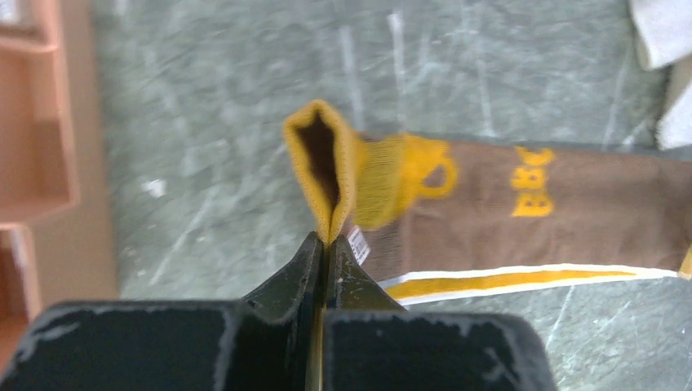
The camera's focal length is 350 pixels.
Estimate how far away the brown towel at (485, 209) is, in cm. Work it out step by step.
Real size ≈ 13.0 cm
Endpoints: (471, 295), (497, 146)
Apparent size = √((497 - 471)² + (295 - 146)²) = 151 px
Distance from the camera = focal length × real size / apparent size = 350 × 13.0 / 151 = 30.1 cm
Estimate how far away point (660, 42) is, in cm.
29.3
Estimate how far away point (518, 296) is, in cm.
33.2
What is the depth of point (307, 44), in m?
0.245
